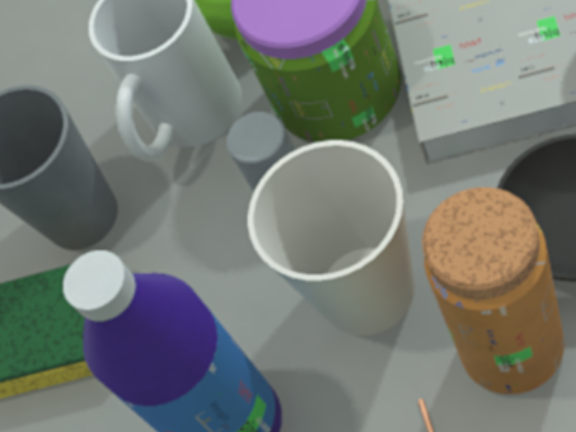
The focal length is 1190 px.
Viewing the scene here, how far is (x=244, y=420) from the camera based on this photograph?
2.145 ft

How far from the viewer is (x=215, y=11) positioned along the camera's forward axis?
81.2cm

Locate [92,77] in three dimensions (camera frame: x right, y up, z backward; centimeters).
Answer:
(-14.2, 10.0, -87.7)

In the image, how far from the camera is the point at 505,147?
0.752 m

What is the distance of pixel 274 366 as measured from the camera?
0.723 m

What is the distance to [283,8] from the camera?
0.715 m

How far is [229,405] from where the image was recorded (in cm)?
63.3

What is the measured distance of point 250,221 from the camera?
653 millimetres

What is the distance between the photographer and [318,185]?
689mm

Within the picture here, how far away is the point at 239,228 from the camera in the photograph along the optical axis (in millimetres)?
778
